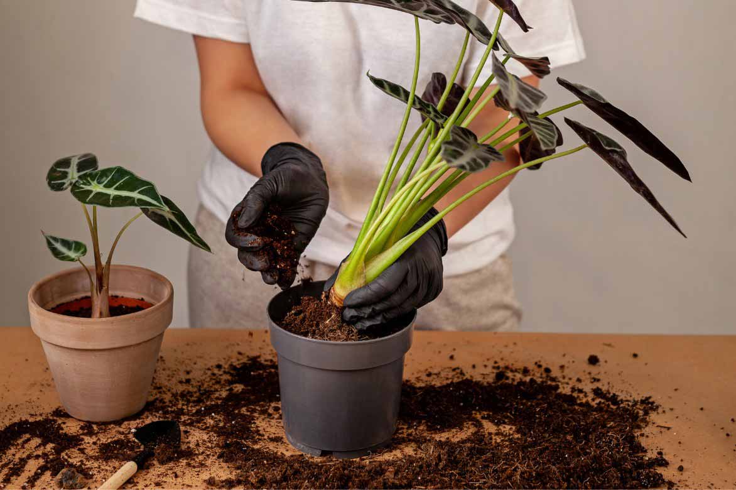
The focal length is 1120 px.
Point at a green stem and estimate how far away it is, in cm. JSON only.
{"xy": [397, 144], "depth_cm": 103.2}
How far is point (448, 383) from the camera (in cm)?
117.3
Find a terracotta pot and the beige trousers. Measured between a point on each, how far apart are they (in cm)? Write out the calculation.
Terracotta pot: pixel (102, 343), depth: about 103.0 cm
Beige trousers: pixel (249, 294), depth: about 141.8 cm
Gap across the image: about 9.9 cm
Depth gap = 141.8 - 103.0 = 38.8 cm
Straight-line distance = sqrt(gap across the image^2 + depth gap^2) = sqrt(9.9^2 + 38.8^2) = 40.0 cm
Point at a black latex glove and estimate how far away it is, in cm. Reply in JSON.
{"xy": [294, 203], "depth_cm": 113.8}
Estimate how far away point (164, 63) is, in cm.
193.3
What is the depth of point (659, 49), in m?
1.93
